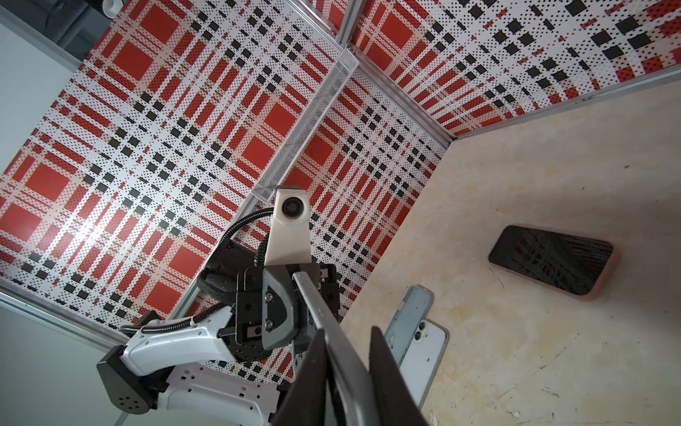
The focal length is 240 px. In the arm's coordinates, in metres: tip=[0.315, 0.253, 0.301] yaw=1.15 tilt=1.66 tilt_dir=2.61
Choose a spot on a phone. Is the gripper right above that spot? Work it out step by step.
Phone: at (566, 262)
Going straight down, the gripper lands at: (342, 344)
Offset right in the image ≈ 0.117 m
Offset up in the image ≈ 0.191 m
Image right, in the arm's axes = (cos(yaw), sin(yaw)) = (cos(1.15), sin(1.15)) = (0.408, 0.913)
Image up, in the arm's axes = (-sin(yaw), cos(yaw)) = (-0.913, 0.408)
Move = offset right · image right + offset up · image up = 0.117 · (0.408, 0.913) + 0.191 · (-0.913, 0.408) = (-0.127, 0.185) m
Target = tip + move = (0.315, 0.253) + (-0.127, 0.185) = (0.188, 0.438) m
Length of the move = √((-0.127)² + 0.185²) = 0.224 m
Lined up (within 0.02 m)? 0.224 ≥ 0.02, so no
